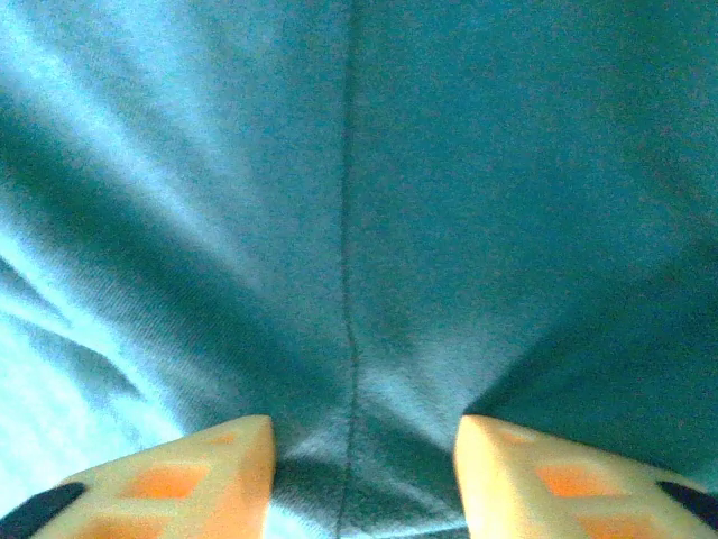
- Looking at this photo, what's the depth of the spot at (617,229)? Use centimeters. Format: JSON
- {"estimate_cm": 6.7}
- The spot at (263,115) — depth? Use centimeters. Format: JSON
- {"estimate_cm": 7.9}
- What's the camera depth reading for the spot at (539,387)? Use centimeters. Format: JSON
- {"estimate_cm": 8.1}
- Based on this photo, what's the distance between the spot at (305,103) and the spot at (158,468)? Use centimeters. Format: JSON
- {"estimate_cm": 6.6}
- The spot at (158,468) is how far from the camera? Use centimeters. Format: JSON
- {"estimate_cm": 7.1}
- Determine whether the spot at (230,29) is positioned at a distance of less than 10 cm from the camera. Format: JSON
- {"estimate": true}
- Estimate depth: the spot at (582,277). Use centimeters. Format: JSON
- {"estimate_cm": 7.2}
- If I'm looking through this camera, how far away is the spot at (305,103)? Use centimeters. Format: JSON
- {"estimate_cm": 7.6}
